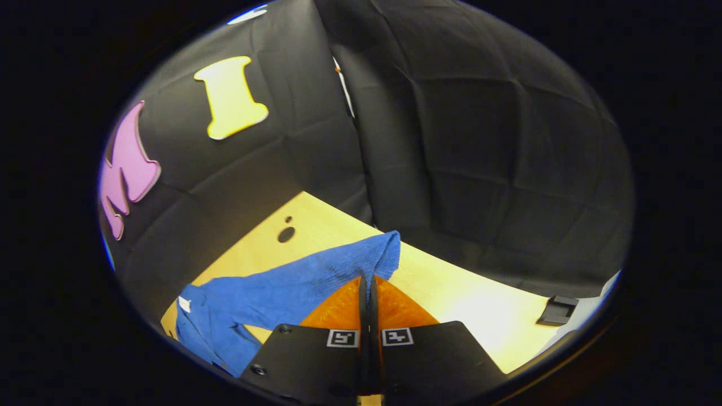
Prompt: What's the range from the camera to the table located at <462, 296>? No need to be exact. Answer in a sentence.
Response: The table located at <462, 296> sits about 197 mm away.

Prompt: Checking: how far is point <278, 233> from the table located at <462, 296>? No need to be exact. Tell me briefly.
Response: About 440 mm apart.

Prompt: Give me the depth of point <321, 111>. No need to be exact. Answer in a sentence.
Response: Point <321, 111> sits about 517 mm away.

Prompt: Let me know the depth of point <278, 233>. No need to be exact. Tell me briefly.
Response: Depth: 437 mm.

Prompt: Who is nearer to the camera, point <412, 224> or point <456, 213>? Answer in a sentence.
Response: Pretty sure it's point <456, 213>.

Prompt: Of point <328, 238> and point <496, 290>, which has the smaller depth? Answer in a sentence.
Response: Point <496, 290> is the nearer one.

